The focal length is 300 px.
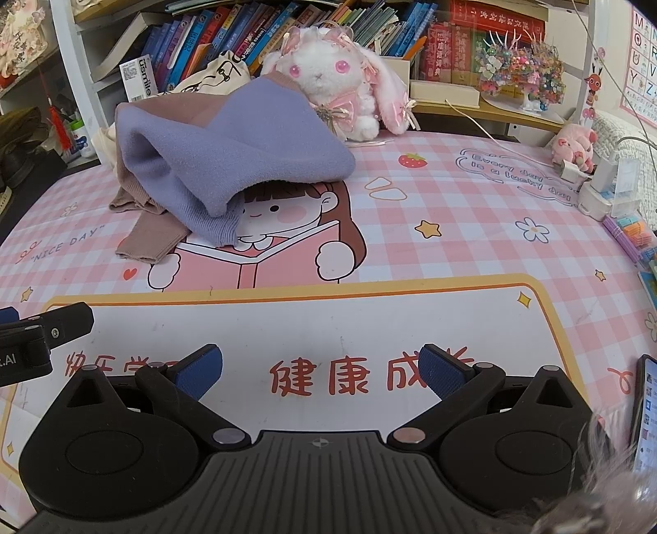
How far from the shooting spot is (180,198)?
0.280 m

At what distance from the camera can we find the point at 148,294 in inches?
9.63

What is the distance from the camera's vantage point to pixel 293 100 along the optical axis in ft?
1.076

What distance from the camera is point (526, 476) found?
36 millimetres

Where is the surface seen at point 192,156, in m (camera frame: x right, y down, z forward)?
(-0.109, -0.103, 0.239)

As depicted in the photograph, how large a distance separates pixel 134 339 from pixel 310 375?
0.481 feet

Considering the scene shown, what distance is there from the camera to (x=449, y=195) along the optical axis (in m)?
0.310

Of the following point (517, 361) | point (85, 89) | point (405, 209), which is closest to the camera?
point (517, 361)

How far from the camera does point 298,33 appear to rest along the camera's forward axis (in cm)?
30.5

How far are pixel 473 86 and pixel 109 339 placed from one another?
0.634 metres

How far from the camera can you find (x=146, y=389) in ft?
0.237

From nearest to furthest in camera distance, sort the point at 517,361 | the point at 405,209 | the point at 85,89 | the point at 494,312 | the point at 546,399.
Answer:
the point at 546,399 < the point at 517,361 < the point at 494,312 < the point at 405,209 < the point at 85,89

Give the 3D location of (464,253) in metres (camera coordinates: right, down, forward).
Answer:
(0.130, -0.018, 0.250)

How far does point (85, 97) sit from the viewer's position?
37.4cm

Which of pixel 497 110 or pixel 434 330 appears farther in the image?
pixel 497 110

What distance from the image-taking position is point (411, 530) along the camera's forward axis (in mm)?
32

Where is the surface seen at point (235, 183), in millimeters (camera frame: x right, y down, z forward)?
(-69, -75, 243)

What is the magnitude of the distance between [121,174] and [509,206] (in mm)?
471

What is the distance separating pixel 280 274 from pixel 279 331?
55 mm

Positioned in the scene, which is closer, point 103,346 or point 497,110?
point 103,346

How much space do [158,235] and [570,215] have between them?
484mm

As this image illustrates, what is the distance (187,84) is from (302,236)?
1.285 feet

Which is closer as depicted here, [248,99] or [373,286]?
[373,286]
